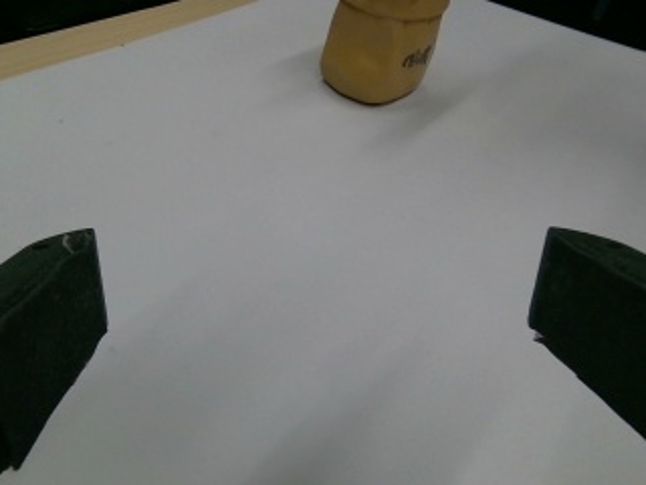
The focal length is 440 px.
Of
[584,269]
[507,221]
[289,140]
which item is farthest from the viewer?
[289,140]

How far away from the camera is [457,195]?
10.43 inches

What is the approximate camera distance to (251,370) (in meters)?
0.17

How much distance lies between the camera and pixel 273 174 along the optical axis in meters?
0.25

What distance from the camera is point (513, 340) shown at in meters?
0.20

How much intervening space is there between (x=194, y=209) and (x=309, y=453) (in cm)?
13.2

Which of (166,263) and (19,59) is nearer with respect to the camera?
(166,263)

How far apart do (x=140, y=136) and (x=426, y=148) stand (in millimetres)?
183

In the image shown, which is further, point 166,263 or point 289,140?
point 289,140

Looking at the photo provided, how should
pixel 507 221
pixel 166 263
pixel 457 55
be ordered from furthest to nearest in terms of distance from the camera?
1. pixel 457 55
2. pixel 507 221
3. pixel 166 263

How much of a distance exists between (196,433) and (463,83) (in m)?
0.33

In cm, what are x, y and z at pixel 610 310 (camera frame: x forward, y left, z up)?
(6.6, -4.1, -1.0)

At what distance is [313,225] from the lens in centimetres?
22.9

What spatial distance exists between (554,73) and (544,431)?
342 mm

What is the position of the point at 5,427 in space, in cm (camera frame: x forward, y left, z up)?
(5.9, 4.6, -2.7)

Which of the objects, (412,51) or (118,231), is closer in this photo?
(118,231)

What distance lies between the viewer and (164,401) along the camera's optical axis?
155mm

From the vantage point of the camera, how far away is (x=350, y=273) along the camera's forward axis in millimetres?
210

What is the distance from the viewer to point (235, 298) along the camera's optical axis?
19.1 centimetres

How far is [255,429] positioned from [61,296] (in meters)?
0.10

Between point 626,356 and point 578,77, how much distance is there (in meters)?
0.42

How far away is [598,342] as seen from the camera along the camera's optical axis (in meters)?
0.07

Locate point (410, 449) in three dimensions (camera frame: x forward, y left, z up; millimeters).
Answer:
(159, -31, -74)
